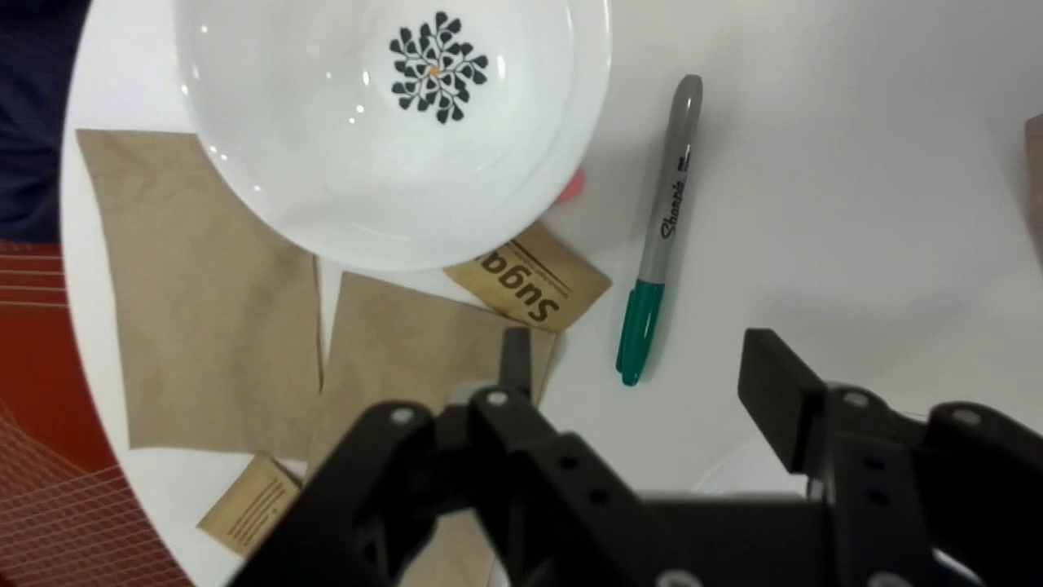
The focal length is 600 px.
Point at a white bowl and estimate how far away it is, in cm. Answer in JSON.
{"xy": [383, 155], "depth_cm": 25.8}
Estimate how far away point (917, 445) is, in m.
0.115
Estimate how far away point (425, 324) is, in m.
0.285
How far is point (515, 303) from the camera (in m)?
0.275
